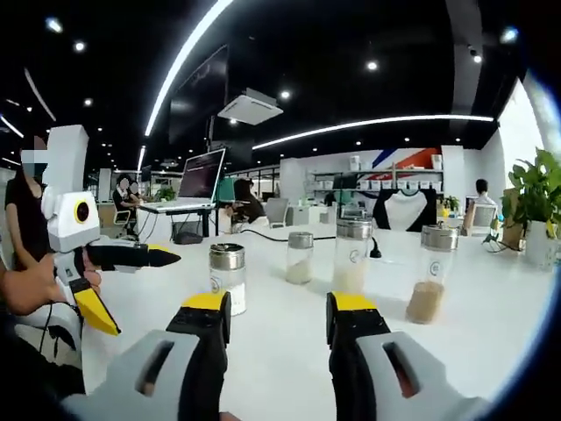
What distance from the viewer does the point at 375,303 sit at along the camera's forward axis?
219 millimetres

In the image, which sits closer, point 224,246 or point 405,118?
point 224,246

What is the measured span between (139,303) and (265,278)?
0.225 m

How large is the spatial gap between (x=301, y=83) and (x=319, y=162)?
312.3cm

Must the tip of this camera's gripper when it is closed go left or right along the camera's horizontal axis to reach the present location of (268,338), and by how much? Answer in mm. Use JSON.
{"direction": "left", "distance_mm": 22}

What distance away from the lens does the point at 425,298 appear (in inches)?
5.91

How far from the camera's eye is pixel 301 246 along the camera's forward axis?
30.2 centimetres

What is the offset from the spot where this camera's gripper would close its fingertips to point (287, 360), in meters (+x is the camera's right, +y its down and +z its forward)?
(-0.004, 0.084, 0.001)

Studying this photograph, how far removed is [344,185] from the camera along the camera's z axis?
144.89 inches

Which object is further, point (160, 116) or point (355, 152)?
point (355, 152)

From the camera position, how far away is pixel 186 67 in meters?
2.014

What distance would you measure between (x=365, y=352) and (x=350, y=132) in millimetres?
5372

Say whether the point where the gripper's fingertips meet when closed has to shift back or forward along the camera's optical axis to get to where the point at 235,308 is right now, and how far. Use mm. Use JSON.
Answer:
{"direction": "forward", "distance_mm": 73}

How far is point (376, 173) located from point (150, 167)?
225.68 inches

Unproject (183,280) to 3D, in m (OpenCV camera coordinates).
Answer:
(-0.171, 0.126, 0.285)

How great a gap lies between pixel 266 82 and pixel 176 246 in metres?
3.237

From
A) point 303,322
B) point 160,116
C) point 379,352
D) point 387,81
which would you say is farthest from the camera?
point 160,116

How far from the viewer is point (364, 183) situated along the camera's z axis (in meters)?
4.802

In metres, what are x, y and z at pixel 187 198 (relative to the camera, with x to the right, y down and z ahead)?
(-0.445, -0.055, 0.821)

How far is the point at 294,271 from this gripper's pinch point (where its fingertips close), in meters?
0.185

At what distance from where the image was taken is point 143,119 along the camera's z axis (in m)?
3.176

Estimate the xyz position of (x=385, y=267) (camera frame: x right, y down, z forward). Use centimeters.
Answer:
(24.5, 13.2, 36.2)

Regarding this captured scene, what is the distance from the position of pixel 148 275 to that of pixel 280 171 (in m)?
5.737

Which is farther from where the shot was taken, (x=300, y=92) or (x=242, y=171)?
(x=242, y=171)

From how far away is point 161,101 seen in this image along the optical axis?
7.238 feet

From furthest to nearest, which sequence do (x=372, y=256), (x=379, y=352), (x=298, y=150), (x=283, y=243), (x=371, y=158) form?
(x=298, y=150), (x=371, y=158), (x=283, y=243), (x=372, y=256), (x=379, y=352)

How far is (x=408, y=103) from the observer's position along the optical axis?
8.308 ft
